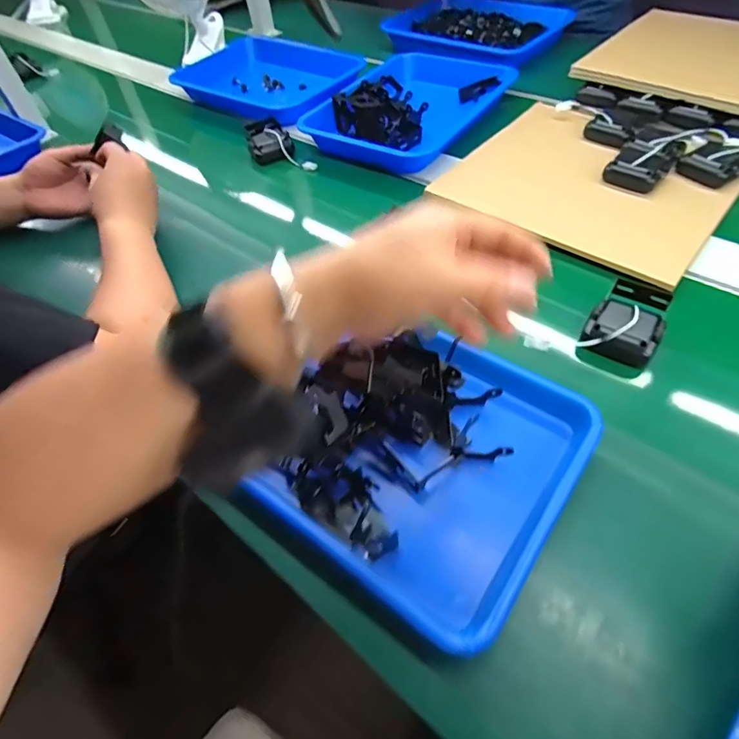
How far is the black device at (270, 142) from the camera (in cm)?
80.8
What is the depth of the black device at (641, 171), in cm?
65.1
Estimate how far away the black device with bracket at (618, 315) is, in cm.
49.6
